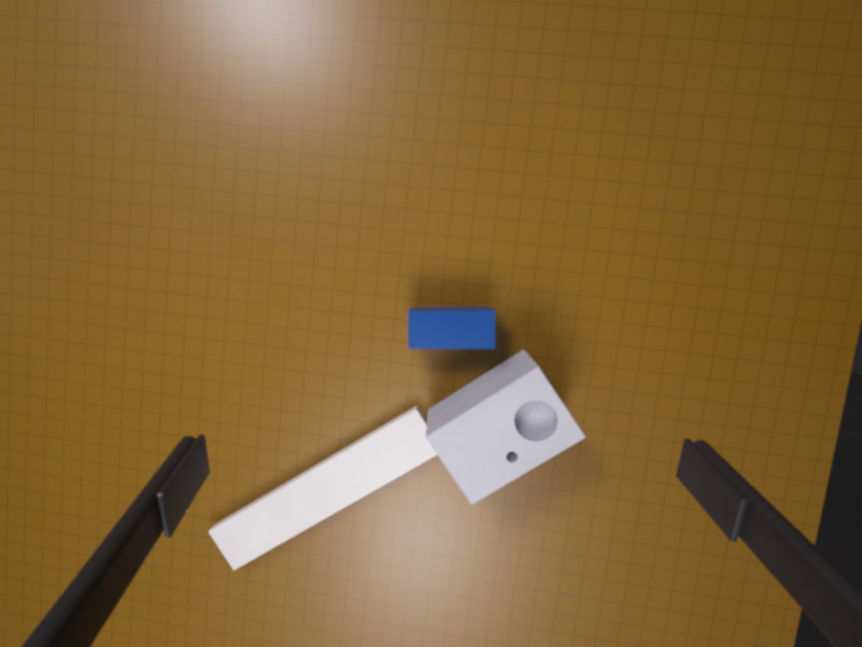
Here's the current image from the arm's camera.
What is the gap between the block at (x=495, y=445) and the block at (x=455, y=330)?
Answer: 0.015m.
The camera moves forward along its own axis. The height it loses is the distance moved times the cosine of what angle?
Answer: 8°.
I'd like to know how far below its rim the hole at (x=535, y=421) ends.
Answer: 0.009m.
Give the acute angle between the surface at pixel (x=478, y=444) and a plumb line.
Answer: 90°.
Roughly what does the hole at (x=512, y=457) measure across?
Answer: 0.006m.
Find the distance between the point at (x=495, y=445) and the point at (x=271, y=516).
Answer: 0.162m.
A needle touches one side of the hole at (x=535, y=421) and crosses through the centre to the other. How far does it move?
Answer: 0.023m.
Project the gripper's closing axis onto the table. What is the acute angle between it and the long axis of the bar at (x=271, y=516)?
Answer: 33°.
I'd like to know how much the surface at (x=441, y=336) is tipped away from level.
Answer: 0°.
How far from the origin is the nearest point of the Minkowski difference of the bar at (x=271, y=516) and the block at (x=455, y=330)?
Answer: 0.042m.
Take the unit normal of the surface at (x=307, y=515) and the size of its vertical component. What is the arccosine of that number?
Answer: 0°.
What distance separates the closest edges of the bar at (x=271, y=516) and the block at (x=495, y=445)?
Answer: 0.005m.
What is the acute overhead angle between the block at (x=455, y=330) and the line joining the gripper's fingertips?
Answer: 2°.
